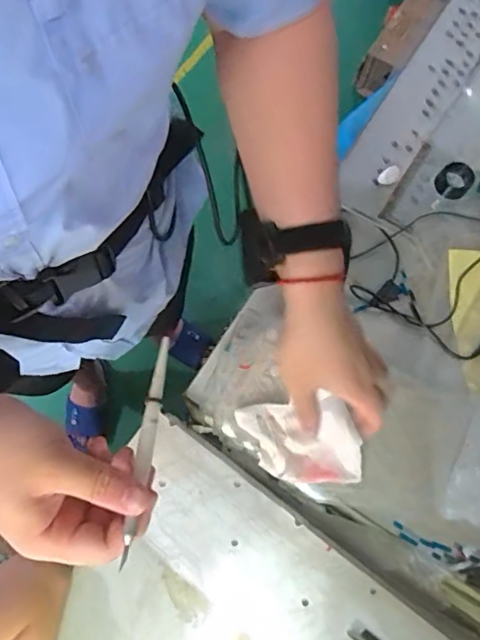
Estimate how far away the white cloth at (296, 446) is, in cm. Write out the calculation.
Opposite edges: (236, 423), (354, 423)
Real size across the line of sight ≈ 12.8 cm
Size in the image = 354 - 236 = 118 px
Focal length ≈ 510 px
Distance = focal length × real size / size in the image = 510 × 12.8 / 118 = 55.3 cm
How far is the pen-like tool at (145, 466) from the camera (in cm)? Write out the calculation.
Opposite edges: (160, 340), (127, 557)
Real size across the line of sight ≈ 13.7 cm
Size in the image = √((160 - 127)² + (557 - 340)²) = 219 px
Distance = focal length × real size / size in the image = 510 × 13.7 / 219 = 31.9 cm
